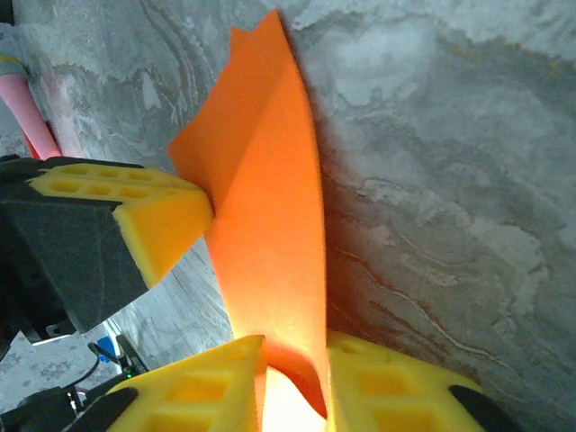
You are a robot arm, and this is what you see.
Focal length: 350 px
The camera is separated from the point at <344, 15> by 7.5 cm.
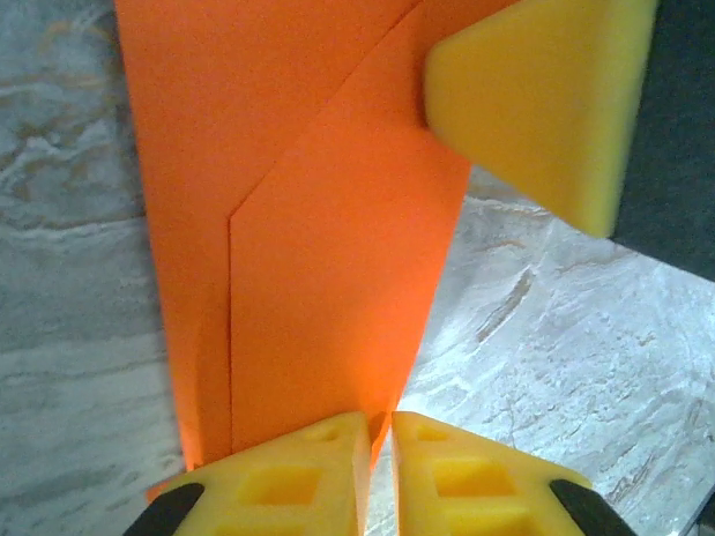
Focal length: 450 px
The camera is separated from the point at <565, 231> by 12.2 cm.
